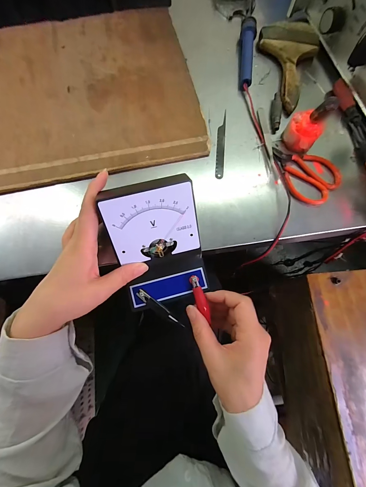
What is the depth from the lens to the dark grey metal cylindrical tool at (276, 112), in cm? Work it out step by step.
Edge pixels: (278, 91), (273, 134)
Real size across the line of sight ≈ 6.7 cm
Apparent size = √((278 − 273)² + (134 − 91)²) = 43 px
Focal length ≈ 230 px
Depth = focal length × real size ÷ apparent size = 230 × 6.7 ÷ 43 = 35.8 cm
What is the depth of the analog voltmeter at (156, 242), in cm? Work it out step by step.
Edge pixels: (140, 183), (167, 302)
Real size across the line of sight ≈ 13.0 cm
Apparent size = √((167 − 140)² + (302 − 183)²) = 122 px
Depth = focal length × real size ÷ apparent size = 230 × 13.0 ÷ 122 = 24.5 cm
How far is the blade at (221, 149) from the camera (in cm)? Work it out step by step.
Edge pixels: (225, 109), (221, 178)
Real size across the line of sight ≈ 10.4 cm
Apparent size = √((225 − 221)² + (178 − 109)²) = 69 px
Depth = focal length × real size ÷ apparent size = 230 × 10.4 ÷ 69 = 34.7 cm
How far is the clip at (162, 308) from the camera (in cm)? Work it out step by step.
Edge pixels: (137, 292), (184, 327)
Real size across the line of sight ≈ 6.6 cm
Apparent size = √((184 − 137)² + (327 − 292)²) = 59 px
Depth = focal length × real size ÷ apparent size = 230 × 6.6 ÷ 59 = 25.7 cm
